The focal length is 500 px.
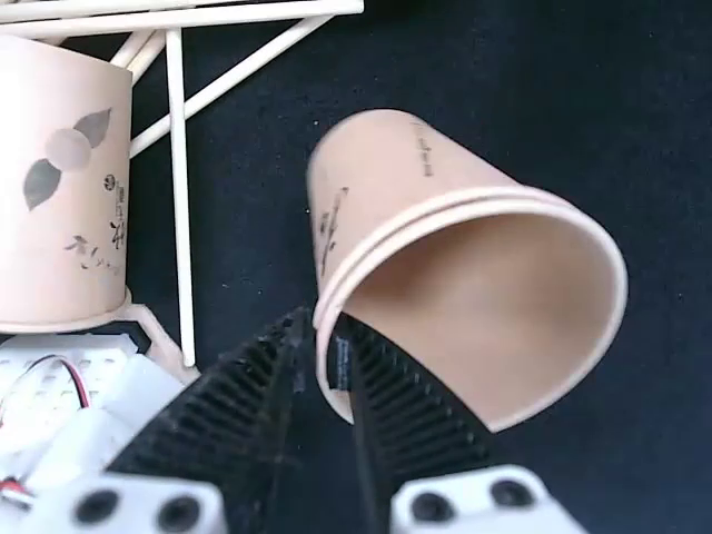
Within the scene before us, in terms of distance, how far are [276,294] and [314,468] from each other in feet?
0.340

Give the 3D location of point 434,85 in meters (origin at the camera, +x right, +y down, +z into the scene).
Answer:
(0.037, -0.076, 0.220)

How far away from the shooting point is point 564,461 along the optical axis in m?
0.299

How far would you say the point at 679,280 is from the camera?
0.273 m

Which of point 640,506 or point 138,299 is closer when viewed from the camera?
point 138,299

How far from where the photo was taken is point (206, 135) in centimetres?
21.1

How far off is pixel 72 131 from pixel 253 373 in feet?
0.330

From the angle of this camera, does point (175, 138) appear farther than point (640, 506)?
No

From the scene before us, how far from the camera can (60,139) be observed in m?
0.153

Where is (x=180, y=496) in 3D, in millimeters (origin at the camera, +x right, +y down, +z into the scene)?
(-25, 35, 75)

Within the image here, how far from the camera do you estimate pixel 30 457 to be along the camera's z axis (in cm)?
21.7

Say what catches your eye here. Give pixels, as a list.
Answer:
- held cup (478,302)

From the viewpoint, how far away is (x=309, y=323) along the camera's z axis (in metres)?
0.130

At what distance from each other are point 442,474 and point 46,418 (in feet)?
0.710

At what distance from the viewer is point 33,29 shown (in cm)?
18.7

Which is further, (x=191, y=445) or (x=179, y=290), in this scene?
(x=179, y=290)

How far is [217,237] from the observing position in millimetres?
225

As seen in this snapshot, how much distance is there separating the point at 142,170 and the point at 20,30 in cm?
6.5
